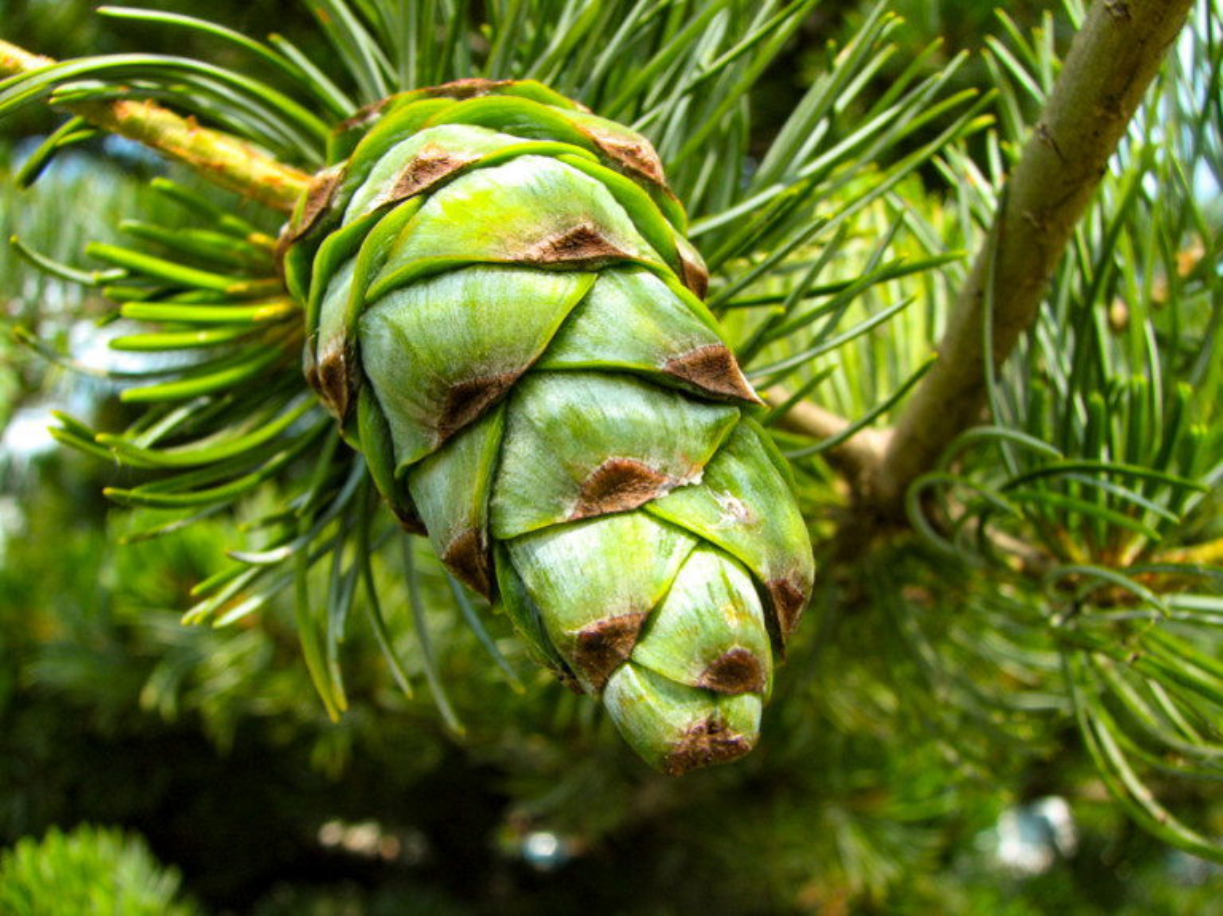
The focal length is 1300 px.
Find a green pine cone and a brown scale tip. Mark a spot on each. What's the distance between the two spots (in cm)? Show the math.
Green pine cone: at (558, 400), depth ≈ 11.5 cm
Brown scale tip: at (620, 488), depth ≈ 11.2 cm
Offset in the image plane ≈ 0.9 cm
Depth offset = 11.5 − 11.2 = 0.3 cm
Distance = √(offset in the image plane² + depth offset²) = √(0.9² + 0.3²) = 0.9 cm
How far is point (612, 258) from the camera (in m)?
0.120
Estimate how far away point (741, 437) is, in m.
0.121
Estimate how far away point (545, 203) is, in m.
0.119
